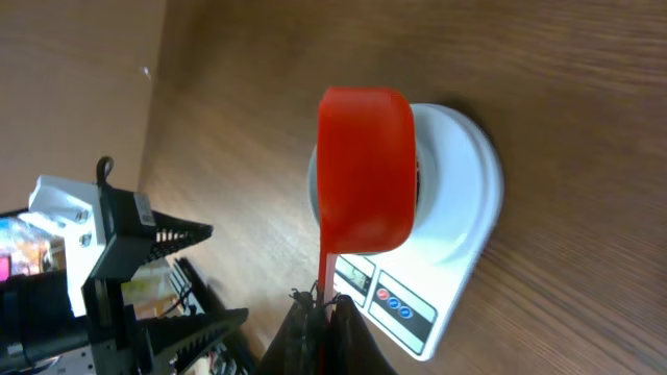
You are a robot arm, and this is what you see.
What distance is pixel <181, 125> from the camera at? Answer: About 0.743m.
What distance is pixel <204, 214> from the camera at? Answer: About 0.657m.
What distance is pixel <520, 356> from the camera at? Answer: About 0.266m.
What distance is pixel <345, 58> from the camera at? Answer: About 0.404m.
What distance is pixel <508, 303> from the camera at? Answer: About 0.273m.
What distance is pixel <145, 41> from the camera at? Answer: About 0.830m.
